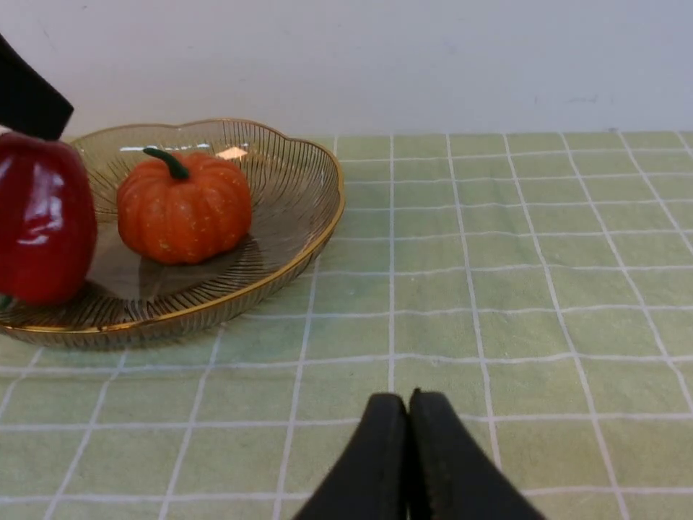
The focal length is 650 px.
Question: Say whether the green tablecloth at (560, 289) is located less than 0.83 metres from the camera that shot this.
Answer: yes

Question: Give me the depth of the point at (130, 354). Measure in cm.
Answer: 36.8 centimetres

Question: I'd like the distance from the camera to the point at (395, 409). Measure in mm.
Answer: 106 millimetres

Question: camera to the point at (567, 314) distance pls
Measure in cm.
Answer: 37.6 centimetres

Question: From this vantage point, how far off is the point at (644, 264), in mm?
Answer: 411 millimetres

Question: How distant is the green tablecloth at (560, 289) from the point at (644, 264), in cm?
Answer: 6.4 centimetres

